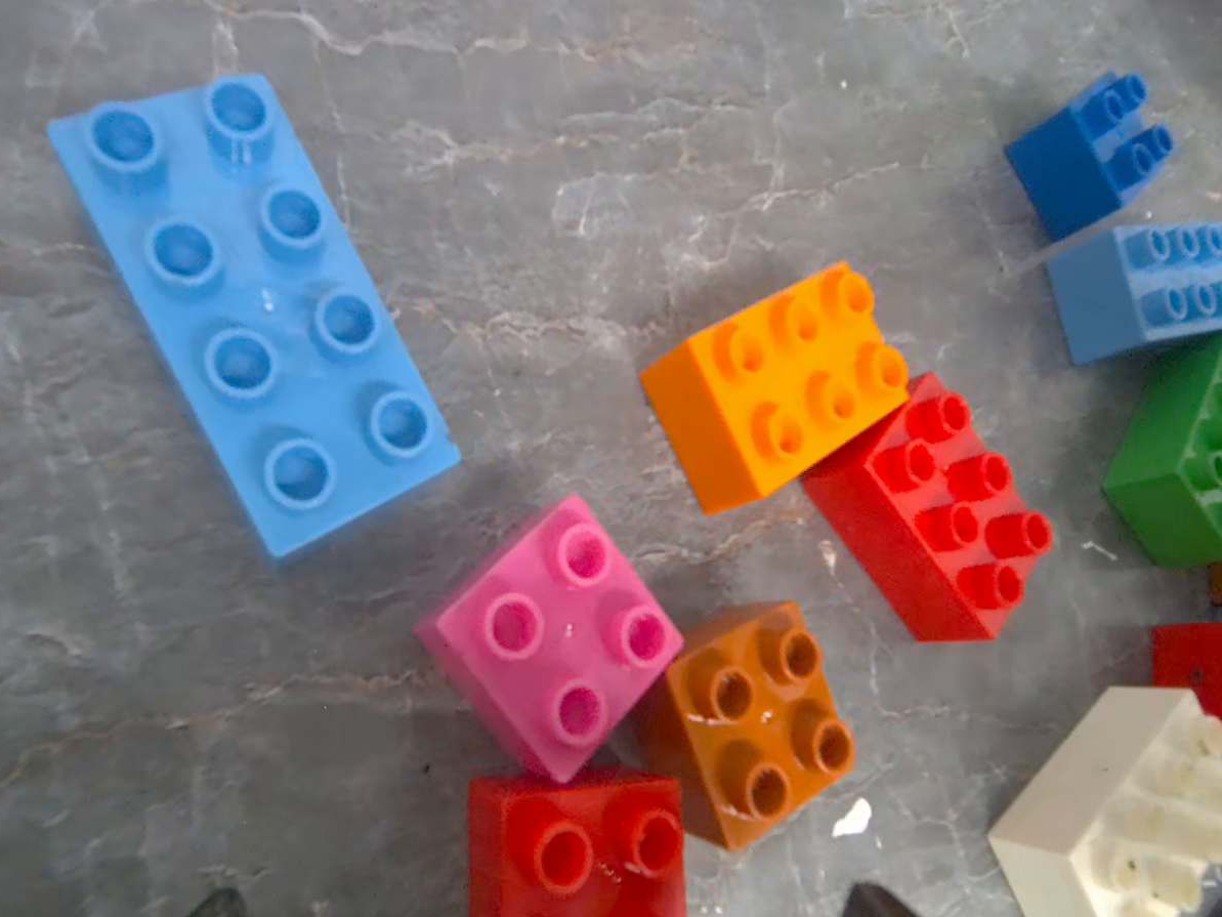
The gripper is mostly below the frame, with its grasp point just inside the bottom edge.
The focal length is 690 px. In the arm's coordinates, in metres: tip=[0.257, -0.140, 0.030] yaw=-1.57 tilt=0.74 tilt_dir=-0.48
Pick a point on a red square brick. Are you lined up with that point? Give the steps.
Red square brick: at (578, 898)
Spot straight below the gripper: (525, 898)
Gap right in the image ≈ 0.008 m
Gap up in the image ≈ -0.001 m
Image right, in the arm's axes = (cos(yaw), sin(yaw)) = (cos(-1.57), sin(-1.57)) = (0.001, -1.000)
Image up, in the arm's axes = (-sin(yaw), cos(yaw)) = (1.000, 0.001)
Move = gap right × image right + gap up × image up = 0.008 × (0.001, -1.000) + (-0.001) × (1.000, 0.001) = (-0.001, -0.008) m
New position = tip + move = (0.257, -0.140) + (-0.001, -0.008) = (0.256, -0.148) m
Distance to move = √((-0.001)² + (-0.008)²) = 0.008 m
Lined up (within 0.02 m)? 0.008 < 0.02, so yes
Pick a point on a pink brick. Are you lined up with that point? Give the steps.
Pink brick: at (551, 637)
Spot straight below the gripper: (525, 898)
Gap right in the image ≈ 0.005 m
Gap up in the image ≈ 0.035 m
Image right, in the arm's axes = (cos(yaw), sin(yaw)) = (cos(-1.57), sin(-1.57)) = (0.001, -1.000)
Image up, in the arm's axes = (-sin(yaw), cos(yaw)) = (1.000, 0.001)
Move = gap right × image right + gap up × image up = 0.005 × (0.001, -1.000) + 0.035 × (1.000, 0.001) = (0.035, -0.005) m
New position = tip + move = (0.257, -0.140) + (0.035, -0.005) = (0.292, -0.145) m
Distance to move = √(0.035² + (-0.005)²) = 0.035 m
Lined up (within 0.02 m)? 0.035 ≥ 0.02, so no
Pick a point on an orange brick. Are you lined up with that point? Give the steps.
Orange brick: at (778, 387)
Spot straight below the gripper: (525, 898)
Gap right in the image ≈ 0.053 m
Gap up in the image ≈ 0.080 m
Image right, in the arm's axes = (cos(yaw), sin(yaw)) = (cos(-1.57), sin(-1.57)) = (0.001, -1.000)
Image up, in the arm's axes = (-sin(yaw), cos(yaw)) = (1.000, 0.001)
Move = gap right × image right + gap up × image up = 0.053 × (0.001, -1.000) + 0.080 × (1.000, 0.001) = (0.080, -0.053) m
New position = tip + move = (0.257, -0.140) + (0.080, -0.053) = (0.337, -0.193) m
Distance to move = √(0.080² + (-0.053)²) = 0.096 m
Lined up (within 0.02 m)? 0.096 ≥ 0.02, so no
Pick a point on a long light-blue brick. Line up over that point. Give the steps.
Long light-blue brick: at (250, 317)
Spot straight below the gripper: (525, 898)
Gap right in the image ≈ -0.042 m
Gap up in the image ≈ 0.078 m
Image right, in the arm's axes = (cos(yaw), sin(yaw)) = (cos(-1.57), sin(-1.57)) = (0.001, -1.000)
Image up, in the arm's axes = (-sin(yaw), cos(yaw)) = (1.000, 0.001)
Move = gap right × image right + gap up × image up = -0.042 × (0.001, -1.000) + 0.078 × (1.000, 0.001) = (0.078, 0.042) m
New position = tip + move = (0.257, -0.140) + (0.078, 0.042) = (0.335, -0.098) m
Distance to move = √(0.078² + 0.042²) = 0.089 m
Lined up to begin with (within 0.02 m)? 0.089 ≥ 0.02, so no
